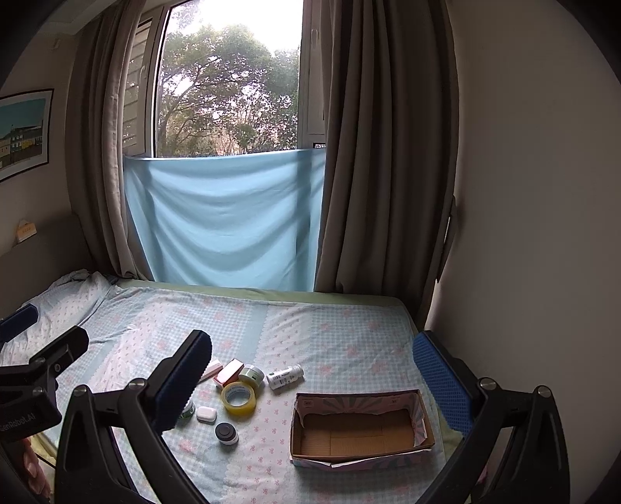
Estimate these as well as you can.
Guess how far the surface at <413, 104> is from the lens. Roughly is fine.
It's 73 centimetres away.
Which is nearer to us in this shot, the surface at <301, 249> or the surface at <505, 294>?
It's the surface at <505, 294>.
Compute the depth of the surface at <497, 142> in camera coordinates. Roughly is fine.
52 centimetres.
